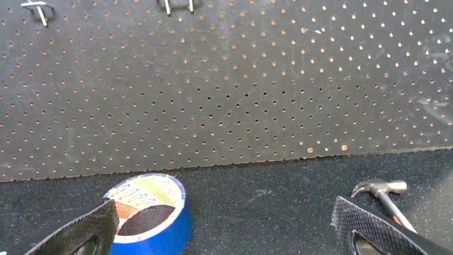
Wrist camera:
Estimate how far from the lens the hammer @ (376, 186) is. -> 28 cm
In the gripper's frame of reference, is the blue tape roll @ (164, 240) up or down from the jaws' axis, and how much? -> down 12 cm
how far do I still have to push forward to be even with the blue tape roll @ (164, 240) -> 6 cm
Which way is the pegboard @ (252, 81) from the fingertips, left or right, and how far? -> right 3 cm
